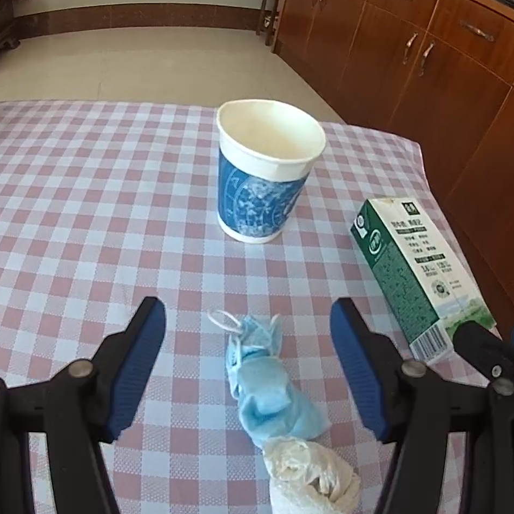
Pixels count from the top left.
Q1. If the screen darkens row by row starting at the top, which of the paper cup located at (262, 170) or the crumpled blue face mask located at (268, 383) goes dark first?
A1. the paper cup

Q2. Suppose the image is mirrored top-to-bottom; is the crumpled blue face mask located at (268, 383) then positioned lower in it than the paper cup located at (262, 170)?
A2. no

